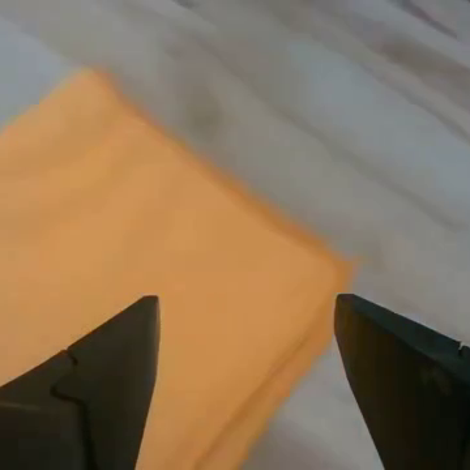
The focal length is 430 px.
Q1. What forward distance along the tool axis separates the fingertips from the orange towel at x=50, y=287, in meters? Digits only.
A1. 0.081

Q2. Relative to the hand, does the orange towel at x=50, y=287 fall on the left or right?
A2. left

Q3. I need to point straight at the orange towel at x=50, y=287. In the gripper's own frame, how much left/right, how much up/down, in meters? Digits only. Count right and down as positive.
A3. (-0.084, 0.036)

